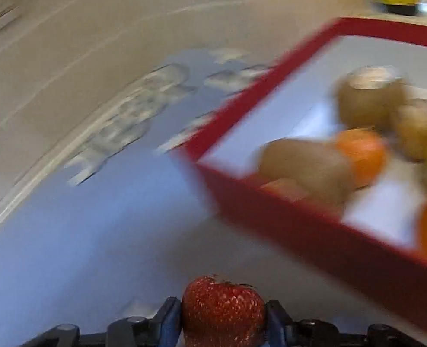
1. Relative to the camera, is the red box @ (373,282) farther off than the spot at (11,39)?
No.
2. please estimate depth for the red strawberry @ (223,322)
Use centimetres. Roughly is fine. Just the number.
11
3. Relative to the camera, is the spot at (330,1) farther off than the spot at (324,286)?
Yes.
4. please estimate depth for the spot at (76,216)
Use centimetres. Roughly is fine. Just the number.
30
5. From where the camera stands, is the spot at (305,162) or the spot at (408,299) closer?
spot at (408,299)
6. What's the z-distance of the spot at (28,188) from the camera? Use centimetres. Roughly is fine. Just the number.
36
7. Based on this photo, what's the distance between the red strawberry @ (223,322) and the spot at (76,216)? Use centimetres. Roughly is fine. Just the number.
23
